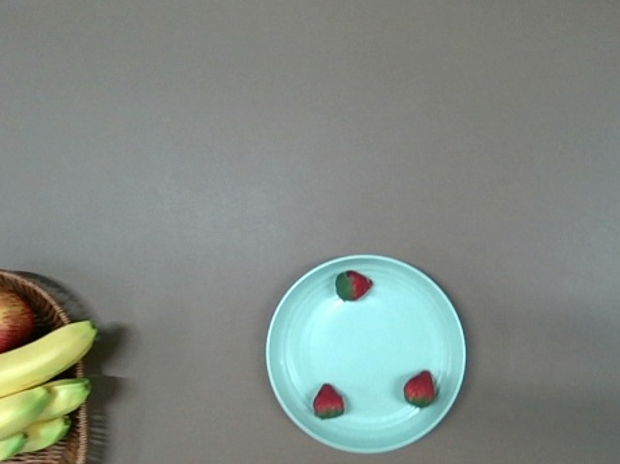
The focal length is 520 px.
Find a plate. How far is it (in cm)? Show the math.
Pixel: (365, 345)
Endpoints: (266, 354), (465, 354)
Apparent size = 465 - 266 = 199 px
Real size ≈ 19.9 cm
Depth = focal length * real size / apparent size = 520 * 19.9 / 199 = 52.0 cm
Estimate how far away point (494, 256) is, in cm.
52.3
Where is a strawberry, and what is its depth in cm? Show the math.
Pixel: (350, 284)
Endpoints: (336, 284), (371, 284)
Apparent size = 371 - 336 = 35 px
Real size ≈ 3.5 cm
Depth = focal length * real size / apparent size = 520 * 3.5 / 35 = 52.0 cm
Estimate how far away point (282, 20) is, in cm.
52.5
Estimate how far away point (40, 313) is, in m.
0.556
